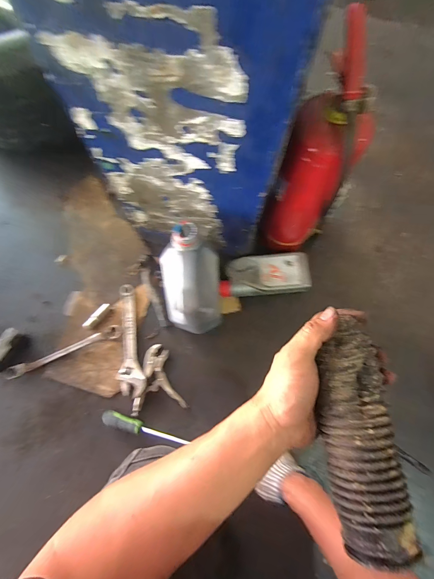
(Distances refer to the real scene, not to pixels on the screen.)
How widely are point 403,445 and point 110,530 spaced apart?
0.738m

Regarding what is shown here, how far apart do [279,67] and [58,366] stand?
781 millimetres

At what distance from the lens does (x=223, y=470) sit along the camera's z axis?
26.0cm

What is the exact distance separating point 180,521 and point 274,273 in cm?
57.9

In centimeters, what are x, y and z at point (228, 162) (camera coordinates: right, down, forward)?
(1.7, -18.7, 41.0)

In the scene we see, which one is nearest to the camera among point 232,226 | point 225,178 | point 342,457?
point 342,457

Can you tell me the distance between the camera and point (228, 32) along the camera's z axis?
0.249 meters

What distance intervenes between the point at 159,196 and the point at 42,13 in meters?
0.311

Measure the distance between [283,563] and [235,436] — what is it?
614 millimetres

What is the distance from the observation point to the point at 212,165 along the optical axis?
0.425 m

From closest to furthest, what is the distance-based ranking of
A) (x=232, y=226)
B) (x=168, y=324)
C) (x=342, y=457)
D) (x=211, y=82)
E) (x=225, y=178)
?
(x=342, y=457) < (x=211, y=82) < (x=225, y=178) < (x=232, y=226) < (x=168, y=324)

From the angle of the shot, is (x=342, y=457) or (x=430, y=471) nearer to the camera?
(x=342, y=457)

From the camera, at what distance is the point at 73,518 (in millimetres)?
266

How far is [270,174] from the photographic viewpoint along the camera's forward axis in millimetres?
408

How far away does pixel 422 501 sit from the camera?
0.643m

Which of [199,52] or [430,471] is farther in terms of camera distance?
[430,471]

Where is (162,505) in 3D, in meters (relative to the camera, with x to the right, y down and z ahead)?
(-0.049, 0.194, 0.250)

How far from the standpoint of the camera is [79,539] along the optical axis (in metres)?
0.248

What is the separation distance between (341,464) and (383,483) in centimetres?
3.3

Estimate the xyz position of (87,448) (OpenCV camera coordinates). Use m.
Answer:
(-0.318, 0.391, 0.684)

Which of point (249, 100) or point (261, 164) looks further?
point (261, 164)

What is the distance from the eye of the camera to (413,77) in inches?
39.50

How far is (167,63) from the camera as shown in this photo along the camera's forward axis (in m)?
0.288
